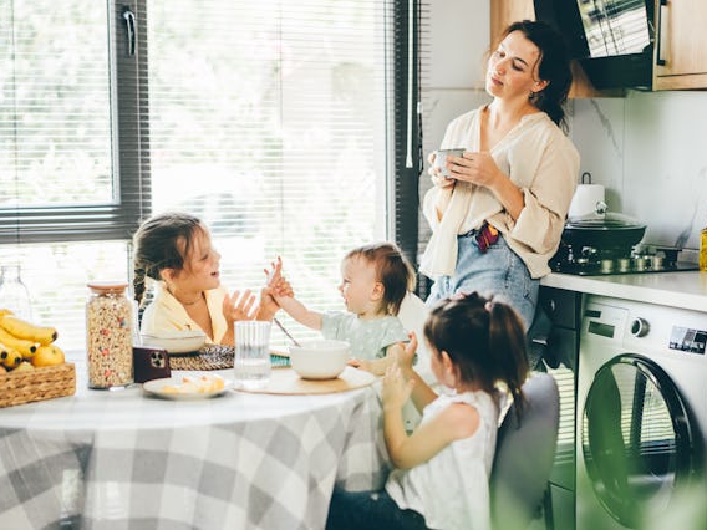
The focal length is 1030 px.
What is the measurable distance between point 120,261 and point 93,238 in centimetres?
12

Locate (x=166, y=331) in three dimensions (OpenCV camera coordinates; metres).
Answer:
(-0.46, 0.16, 2.55)

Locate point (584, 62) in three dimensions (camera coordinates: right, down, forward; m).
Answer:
(0.77, -0.68, 3.46)

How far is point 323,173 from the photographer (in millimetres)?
3778

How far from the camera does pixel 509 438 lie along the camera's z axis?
209 centimetres

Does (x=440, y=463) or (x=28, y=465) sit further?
(x=440, y=463)

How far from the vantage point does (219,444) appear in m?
1.79

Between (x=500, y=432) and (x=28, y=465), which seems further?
(x=500, y=432)

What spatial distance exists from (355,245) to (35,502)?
2.18m

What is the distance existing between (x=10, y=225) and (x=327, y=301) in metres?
1.14

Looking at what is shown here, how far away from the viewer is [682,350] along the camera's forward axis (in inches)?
106

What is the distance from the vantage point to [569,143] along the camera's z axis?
3.09 m

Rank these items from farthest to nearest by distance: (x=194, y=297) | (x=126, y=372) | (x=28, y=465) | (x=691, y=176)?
1. (x=691, y=176)
2. (x=194, y=297)
3. (x=126, y=372)
4. (x=28, y=465)

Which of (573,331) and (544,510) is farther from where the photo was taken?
(573,331)

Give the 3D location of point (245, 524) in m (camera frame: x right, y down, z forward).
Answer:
(-0.19, 0.46, 1.82)

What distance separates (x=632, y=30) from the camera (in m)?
3.14

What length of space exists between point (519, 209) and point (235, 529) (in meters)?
1.55

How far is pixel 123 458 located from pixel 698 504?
1.59 metres

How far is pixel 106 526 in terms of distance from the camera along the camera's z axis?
175cm

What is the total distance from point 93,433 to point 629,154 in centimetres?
245

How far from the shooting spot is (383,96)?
12.6 feet

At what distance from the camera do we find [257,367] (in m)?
2.13

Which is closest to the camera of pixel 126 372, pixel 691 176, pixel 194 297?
pixel 126 372
